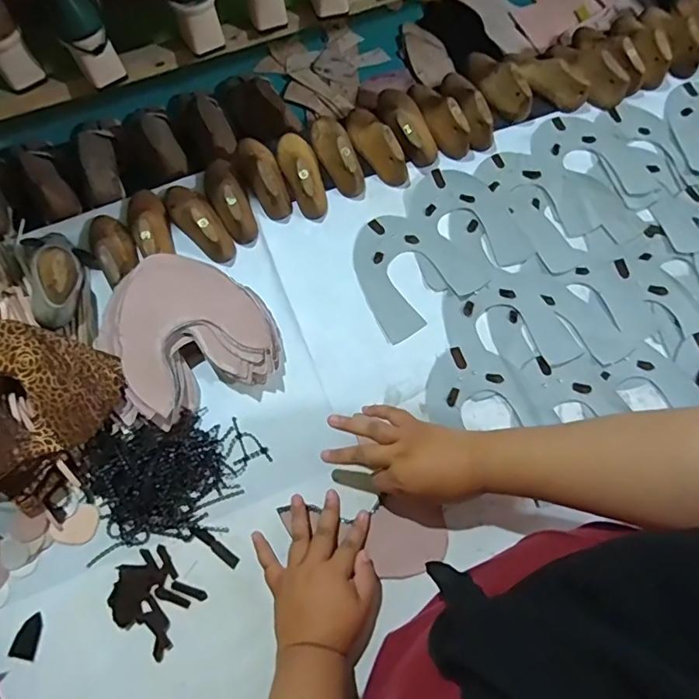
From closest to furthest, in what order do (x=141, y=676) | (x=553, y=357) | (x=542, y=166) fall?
(x=141, y=676)
(x=553, y=357)
(x=542, y=166)

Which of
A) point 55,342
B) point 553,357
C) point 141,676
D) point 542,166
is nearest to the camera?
point 141,676

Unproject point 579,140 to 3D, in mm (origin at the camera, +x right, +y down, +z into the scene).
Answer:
(335, -306, 742)

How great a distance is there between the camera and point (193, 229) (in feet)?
2.198

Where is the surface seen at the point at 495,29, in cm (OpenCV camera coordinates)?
(28.8, -63.4, 100.5)

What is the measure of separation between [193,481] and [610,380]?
508mm

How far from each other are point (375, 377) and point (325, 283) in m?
0.146

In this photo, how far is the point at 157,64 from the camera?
685 mm

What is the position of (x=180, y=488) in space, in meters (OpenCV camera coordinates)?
(-0.189, 0.155, 0.568)

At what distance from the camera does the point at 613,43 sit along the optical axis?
748mm

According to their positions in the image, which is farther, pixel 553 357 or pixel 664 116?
pixel 664 116

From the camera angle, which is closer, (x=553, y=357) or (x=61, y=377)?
(x=61, y=377)

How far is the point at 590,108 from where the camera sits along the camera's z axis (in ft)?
2.500

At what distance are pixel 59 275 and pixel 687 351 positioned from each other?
760 mm

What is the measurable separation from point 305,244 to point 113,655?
0.525 metres

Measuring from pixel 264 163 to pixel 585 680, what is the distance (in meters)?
0.652

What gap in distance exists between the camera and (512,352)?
63.2 centimetres

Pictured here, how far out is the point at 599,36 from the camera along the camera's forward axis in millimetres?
774

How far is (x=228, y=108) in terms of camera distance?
35.41 inches

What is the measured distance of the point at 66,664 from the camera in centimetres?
52.7

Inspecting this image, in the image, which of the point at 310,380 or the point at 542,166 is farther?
the point at 542,166

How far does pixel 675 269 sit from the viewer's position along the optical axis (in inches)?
26.33

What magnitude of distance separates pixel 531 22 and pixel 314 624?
1149 millimetres
